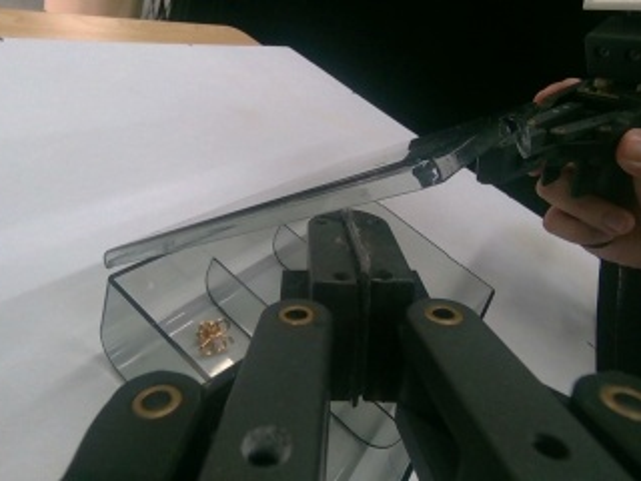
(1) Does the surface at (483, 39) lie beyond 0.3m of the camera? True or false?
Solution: True.
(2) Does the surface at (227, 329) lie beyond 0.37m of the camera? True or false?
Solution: False.
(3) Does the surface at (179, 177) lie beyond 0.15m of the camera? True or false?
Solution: True.
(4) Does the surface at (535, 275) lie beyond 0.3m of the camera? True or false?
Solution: True.
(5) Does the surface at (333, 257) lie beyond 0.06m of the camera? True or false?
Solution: True.
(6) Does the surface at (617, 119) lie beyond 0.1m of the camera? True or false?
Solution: True.
